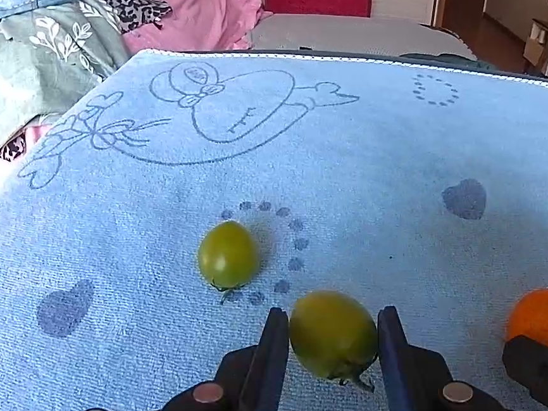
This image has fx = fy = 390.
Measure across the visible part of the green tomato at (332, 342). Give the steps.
Physical size ≈ 2.9 cm
Opposite edges: (327, 380), (339, 292)
Size in the image = √((339 − 327)² + (380 − 292)²) = 89 px
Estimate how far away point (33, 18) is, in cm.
59.5
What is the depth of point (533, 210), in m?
0.23
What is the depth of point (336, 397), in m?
0.14
